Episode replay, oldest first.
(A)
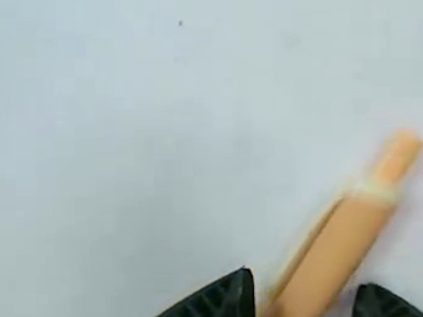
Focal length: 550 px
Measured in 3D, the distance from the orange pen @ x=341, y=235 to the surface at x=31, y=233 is 10cm.
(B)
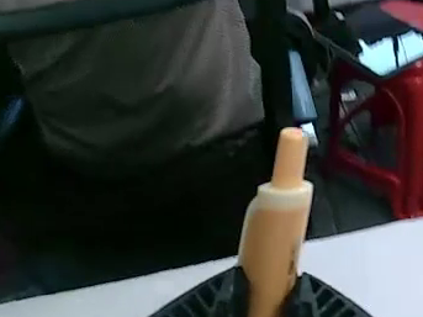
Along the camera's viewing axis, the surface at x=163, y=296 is 51cm out.
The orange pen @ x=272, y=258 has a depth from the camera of 13cm.
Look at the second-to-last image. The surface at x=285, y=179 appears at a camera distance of 15cm.
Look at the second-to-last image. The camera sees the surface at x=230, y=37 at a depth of 15cm.
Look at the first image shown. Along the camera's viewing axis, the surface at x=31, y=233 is 18cm out.
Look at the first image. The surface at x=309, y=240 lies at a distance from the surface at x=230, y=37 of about 6cm.
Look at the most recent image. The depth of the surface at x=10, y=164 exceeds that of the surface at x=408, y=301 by 44cm.
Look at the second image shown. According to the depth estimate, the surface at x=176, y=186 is 88cm from the camera.
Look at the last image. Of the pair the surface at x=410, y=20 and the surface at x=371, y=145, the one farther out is the surface at x=371, y=145.
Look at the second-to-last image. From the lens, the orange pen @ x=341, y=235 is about 14cm away.
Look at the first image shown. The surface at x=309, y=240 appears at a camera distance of 15cm.
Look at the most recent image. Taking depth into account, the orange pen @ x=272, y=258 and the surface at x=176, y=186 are 75cm apart.
